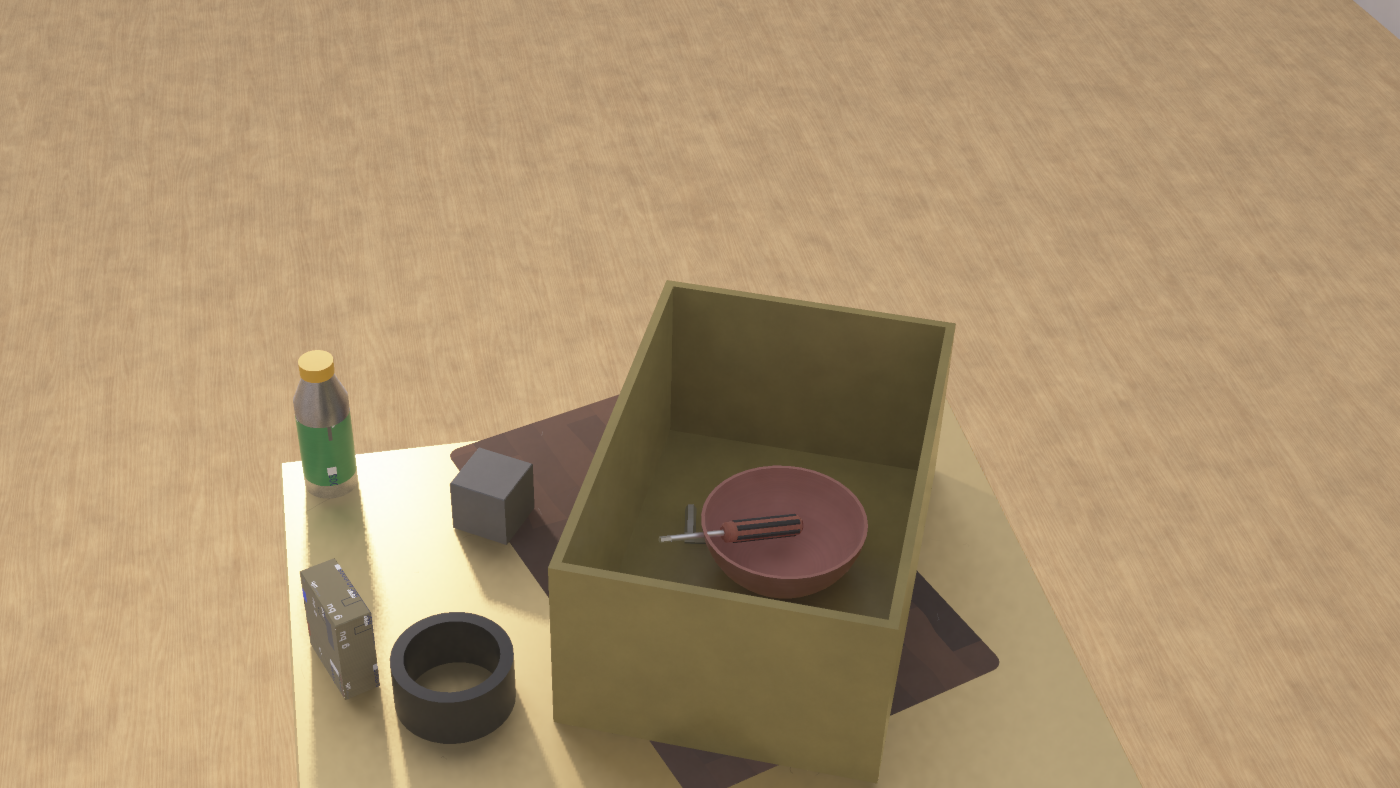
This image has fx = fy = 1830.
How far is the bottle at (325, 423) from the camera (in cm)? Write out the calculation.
True span ≈ 4.6 cm
Edges: (297, 427), (350, 420)
Span in pixels = √((350 − 297)² + (427 − 420)²) = 53 px
Distance = focal length × true span / span in pixels = 1830 × 4.6 / 53 = 158.8 cm
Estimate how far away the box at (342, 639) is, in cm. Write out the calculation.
True span ≈ 11.0 cm
Edges: (330, 560), (351, 697)
Span in pixels = √((351 − 330)² + (697 − 560)²) = 139 px
Distance = focal length × true span / span in pixels = 1830 × 11.0 / 139 = 144.8 cm
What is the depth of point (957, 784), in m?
1.415
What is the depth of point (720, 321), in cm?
164.3
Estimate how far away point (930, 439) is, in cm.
147.4
